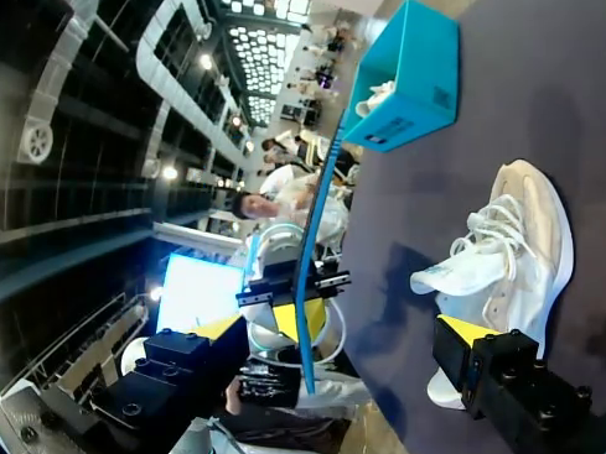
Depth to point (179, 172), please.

7.30 metres

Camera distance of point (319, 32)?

5.69 metres

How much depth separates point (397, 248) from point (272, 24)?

5.14 metres

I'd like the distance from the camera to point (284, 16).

5.45 metres

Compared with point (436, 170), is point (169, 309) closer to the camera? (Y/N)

N

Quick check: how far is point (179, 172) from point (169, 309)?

6.60 metres

